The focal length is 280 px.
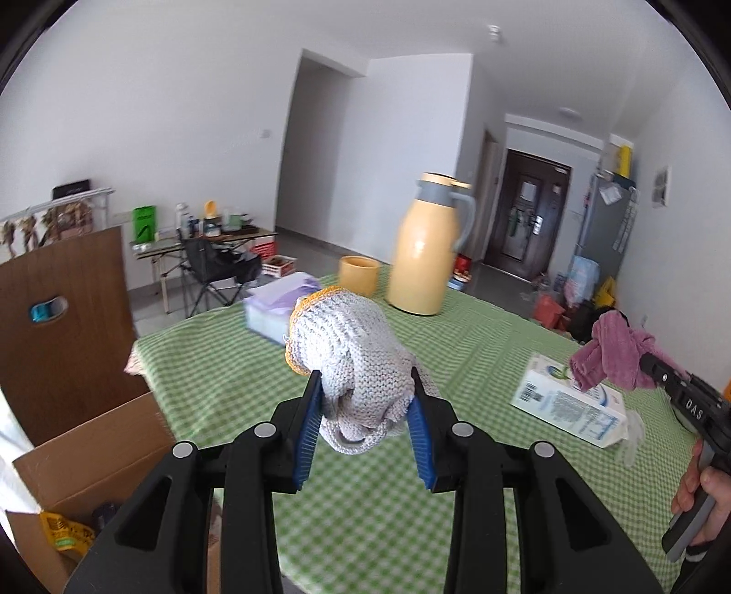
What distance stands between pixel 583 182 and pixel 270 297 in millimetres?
4974

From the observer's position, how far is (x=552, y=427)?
335mm

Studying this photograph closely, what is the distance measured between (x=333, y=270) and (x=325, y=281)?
7.543 ft

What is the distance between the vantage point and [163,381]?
0.982 ft

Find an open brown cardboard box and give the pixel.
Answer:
[87,462]

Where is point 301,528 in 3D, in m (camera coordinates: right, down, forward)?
(-0.054, 0.197, 0.189)

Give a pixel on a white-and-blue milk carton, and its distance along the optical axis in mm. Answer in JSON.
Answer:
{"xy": [567, 407], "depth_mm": 319}

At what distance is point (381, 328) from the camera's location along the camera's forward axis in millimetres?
125

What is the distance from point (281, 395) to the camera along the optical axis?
1.121ft

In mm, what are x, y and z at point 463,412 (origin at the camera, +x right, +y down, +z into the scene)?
(142, 148, 358)

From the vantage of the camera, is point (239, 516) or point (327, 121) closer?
point (239, 516)

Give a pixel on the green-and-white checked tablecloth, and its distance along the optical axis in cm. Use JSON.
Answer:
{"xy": [238, 366], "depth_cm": 36.9}

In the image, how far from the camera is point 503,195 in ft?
13.399

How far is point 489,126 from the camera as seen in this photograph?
112.46 inches

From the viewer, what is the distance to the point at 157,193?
5.320ft

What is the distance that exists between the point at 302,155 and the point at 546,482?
168.68 inches

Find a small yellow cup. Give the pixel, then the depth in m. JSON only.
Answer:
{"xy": [359, 274], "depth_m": 0.636}

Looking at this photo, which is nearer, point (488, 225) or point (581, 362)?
point (581, 362)

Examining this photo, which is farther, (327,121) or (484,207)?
(484,207)

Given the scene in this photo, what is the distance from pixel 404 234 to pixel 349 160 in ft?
10.139

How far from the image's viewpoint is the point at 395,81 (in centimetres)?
247.7
